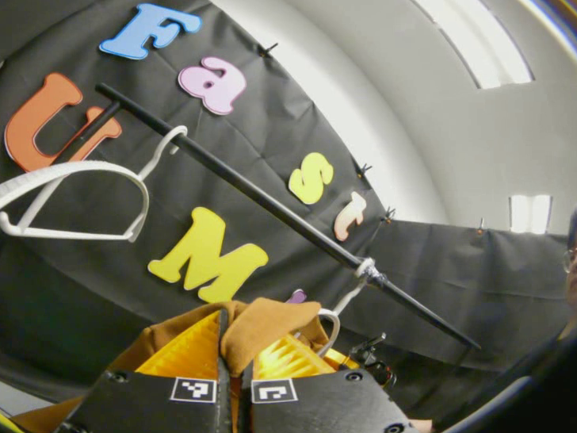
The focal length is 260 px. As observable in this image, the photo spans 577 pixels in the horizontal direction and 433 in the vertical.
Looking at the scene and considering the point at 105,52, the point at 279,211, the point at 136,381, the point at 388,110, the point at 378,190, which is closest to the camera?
the point at 136,381

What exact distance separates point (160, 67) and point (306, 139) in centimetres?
60.6

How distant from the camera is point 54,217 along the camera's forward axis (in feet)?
1.373

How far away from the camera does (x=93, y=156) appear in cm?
46.7

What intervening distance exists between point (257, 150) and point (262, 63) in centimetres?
41.2

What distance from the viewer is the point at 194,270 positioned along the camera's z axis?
66.3cm

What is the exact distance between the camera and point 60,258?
1.418 feet

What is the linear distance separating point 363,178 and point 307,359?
119.1 cm

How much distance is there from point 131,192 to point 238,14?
96.0cm

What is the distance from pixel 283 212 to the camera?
267 mm

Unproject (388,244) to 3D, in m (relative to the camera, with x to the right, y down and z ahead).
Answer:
(0.501, 0.161, 1.186)

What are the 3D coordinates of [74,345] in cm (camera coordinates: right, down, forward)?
(-58.0, 45.5, 44.6)

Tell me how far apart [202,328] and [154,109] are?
0.684 meters

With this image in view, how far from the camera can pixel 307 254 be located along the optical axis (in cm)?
95.7

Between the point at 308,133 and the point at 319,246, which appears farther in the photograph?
the point at 308,133

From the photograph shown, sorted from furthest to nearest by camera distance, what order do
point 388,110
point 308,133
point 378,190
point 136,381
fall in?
1. point 388,110
2. point 378,190
3. point 308,133
4. point 136,381

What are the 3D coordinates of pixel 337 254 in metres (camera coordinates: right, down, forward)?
(0.055, 0.049, 0.278)

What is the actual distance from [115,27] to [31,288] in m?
0.911

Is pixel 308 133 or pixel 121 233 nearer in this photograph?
pixel 121 233

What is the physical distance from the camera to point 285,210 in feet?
0.878

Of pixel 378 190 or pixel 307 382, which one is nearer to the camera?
pixel 307 382

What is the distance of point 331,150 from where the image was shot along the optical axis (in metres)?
1.046

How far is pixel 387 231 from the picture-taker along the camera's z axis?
124.4 cm
